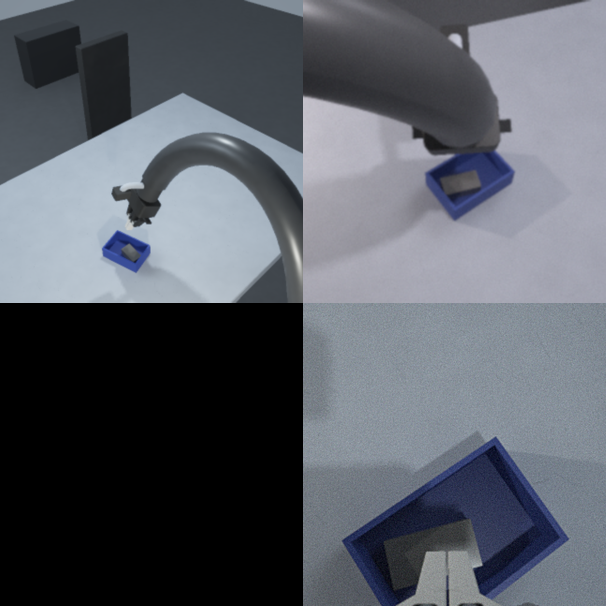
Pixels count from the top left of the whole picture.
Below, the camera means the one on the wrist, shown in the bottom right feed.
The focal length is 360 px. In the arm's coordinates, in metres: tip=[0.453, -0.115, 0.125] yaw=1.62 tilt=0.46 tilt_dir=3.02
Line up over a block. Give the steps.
Block: pixel (417, 545)
Going straight down, the gripper lands at: (432, 546)
Error right in the image ~ -0.010 m
Error up in the image ~ 0.000 m
Image right, in the arm's axes = (cos(yaw), sin(yaw)) = (cos(1.62), sin(1.62)) = (-0.049, 0.999)
Image up, in the arm's axes = (-sin(yaw), cos(yaw)) = (-0.999, -0.049)
Move = error right * image right + error up * image up = -0.010 * (-0.049, 0.999) + 0.000 * (-0.999, -0.049) = (0.000, -0.010) m
Target = tip + move = (0.453, -0.115) + (0.000, -0.010) = (0.453, -0.125) m
Distance to move = sqrt(0.000**2 + (-0.010)**2) = 0.010 m
Already lined up (within 0.02 m)? 0.010 < 0.02, so yes
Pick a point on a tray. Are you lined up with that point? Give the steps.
Tray: pixel (492, 512)
Going straight down, the gripper lands at: (432, 546)
Error right in the image ~ 0.043 m
Error up in the image ~ 0.020 m
Image right, in the arm's axes = (cos(yaw), sin(yaw)) = (cos(1.62), sin(1.62)) = (-0.049, 0.999)
Image up, in the arm's axes = (-sin(yaw), cos(yaw)) = (-0.999, -0.049)
Move = error right * image right + error up * image up = 0.043 * (-0.049, 0.999) + 0.020 * (-0.999, -0.049) = (-0.022, 0.042) m
Target = tip + move = (0.453, -0.115) + (-0.022, 0.042) = (0.431, -0.073) m
Distance to move = sqrt((-0.022)**2 + 0.042**2) = 0.047 m
Lined up (within 0.02 m)? 0.047 >= 0.02, so no
